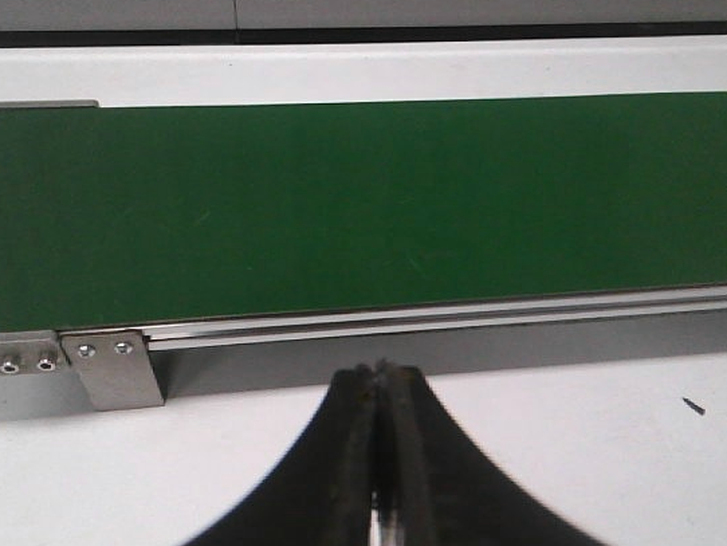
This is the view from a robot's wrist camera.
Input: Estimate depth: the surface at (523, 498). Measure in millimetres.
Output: It's roughly 75 millimetres from the lens.
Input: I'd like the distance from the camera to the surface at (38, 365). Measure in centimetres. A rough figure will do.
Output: Somewhere near 29 centimetres.
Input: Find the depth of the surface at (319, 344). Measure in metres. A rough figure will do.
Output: I'd say 0.37 metres.
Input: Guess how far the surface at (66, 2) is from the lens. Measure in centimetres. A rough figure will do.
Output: That's 50 centimetres.
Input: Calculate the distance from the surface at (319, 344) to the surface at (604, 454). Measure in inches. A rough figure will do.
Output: Straight line: 6 inches.
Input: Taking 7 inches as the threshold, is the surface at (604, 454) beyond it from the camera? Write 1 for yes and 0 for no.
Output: 1
